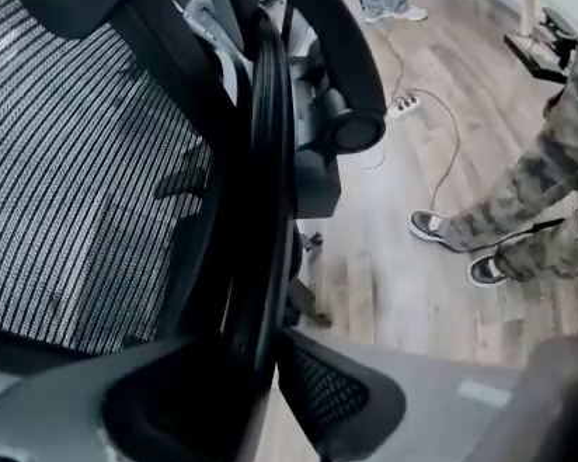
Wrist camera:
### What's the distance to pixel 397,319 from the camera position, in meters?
Looks like 0.758 meters.

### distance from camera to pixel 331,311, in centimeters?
Its depth is about 88.5 centimeters.

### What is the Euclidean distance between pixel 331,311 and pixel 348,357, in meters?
Best guess: 0.889 meters.

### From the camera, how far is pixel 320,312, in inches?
Around 35.6 inches.

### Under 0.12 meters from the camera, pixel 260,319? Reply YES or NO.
YES.

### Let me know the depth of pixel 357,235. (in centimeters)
Its depth is about 93.7 centimeters.

